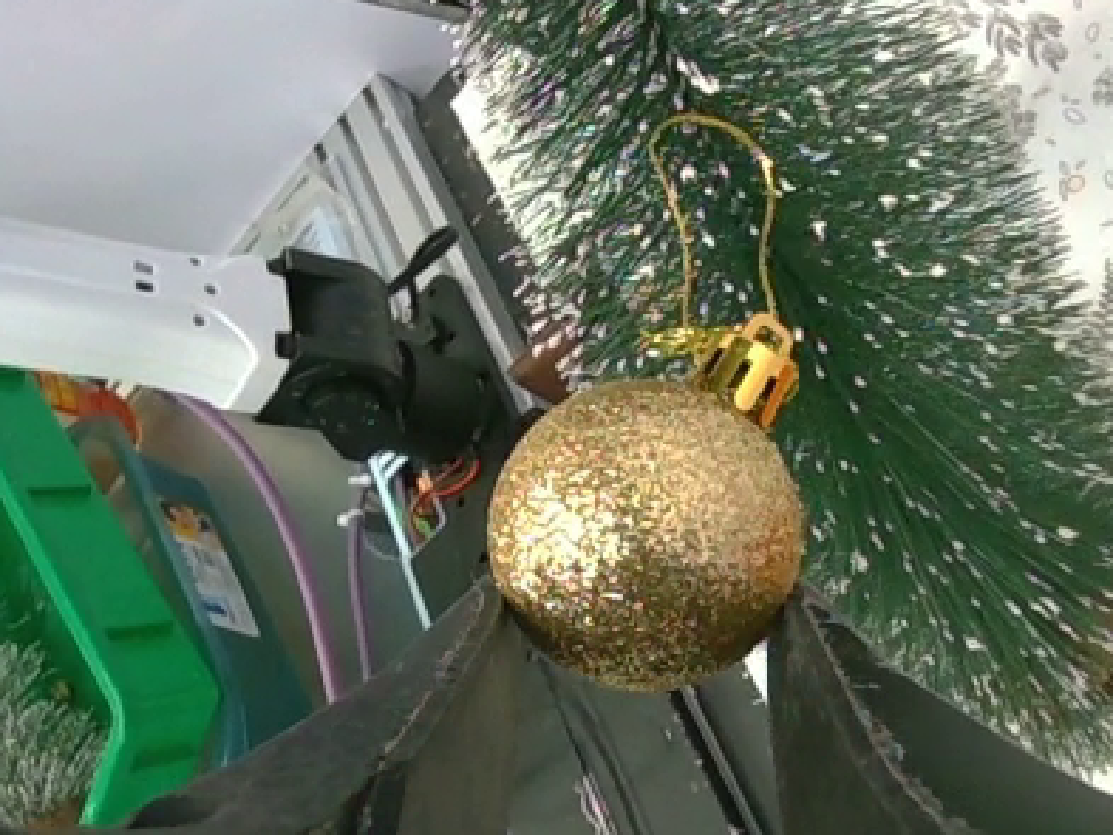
Q: Give the depth of the gold ball @ column 644, row 508 relative to the camera. (Unit: cm)
A: Roughly 12.1 centimetres.
Q: open gripper how much for the gold ball @ column 644, row 508 in cm?
A: It measures about 3.6 centimetres.
